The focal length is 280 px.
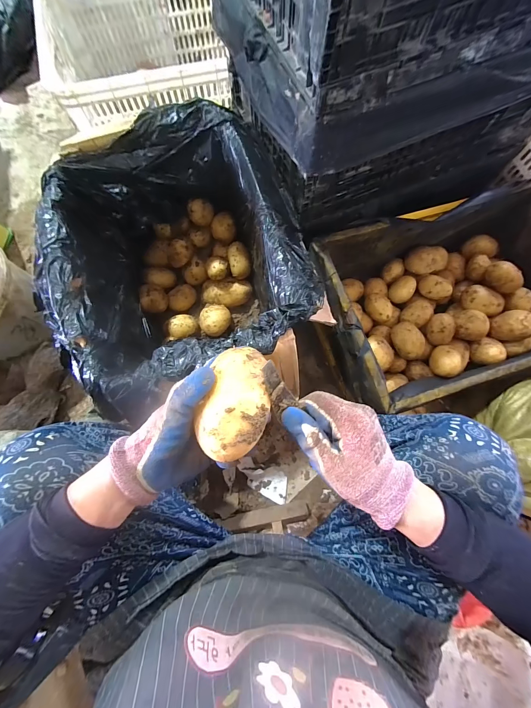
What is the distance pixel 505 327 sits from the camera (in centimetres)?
66.9

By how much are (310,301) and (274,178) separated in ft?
0.93

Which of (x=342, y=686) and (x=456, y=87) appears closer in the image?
(x=342, y=686)

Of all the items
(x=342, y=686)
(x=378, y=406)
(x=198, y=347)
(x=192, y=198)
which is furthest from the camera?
(x=192, y=198)

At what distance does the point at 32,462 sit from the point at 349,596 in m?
0.38

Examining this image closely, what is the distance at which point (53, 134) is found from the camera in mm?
973

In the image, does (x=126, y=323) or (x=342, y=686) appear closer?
(x=342, y=686)

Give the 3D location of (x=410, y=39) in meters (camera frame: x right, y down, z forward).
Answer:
(0.185, -0.403, 0.354)

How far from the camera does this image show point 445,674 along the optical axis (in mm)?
570

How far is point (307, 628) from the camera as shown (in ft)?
0.81

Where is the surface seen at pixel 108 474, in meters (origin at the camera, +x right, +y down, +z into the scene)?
(-0.136, 0.105, 0.240)

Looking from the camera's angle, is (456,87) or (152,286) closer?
(456,87)

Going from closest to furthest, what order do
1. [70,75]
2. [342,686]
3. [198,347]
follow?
[342,686], [198,347], [70,75]

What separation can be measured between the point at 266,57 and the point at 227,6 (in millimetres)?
144

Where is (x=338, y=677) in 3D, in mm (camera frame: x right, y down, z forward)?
(54, 241, 206)

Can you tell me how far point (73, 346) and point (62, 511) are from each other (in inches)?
10.10

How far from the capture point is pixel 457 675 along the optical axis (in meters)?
0.57

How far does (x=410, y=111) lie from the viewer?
1.425 feet

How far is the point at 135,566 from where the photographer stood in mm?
307

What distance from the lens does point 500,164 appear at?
28.04 inches

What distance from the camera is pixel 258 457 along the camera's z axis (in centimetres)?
67.4

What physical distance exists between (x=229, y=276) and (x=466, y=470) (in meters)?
0.64

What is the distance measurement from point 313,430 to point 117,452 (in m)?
0.17
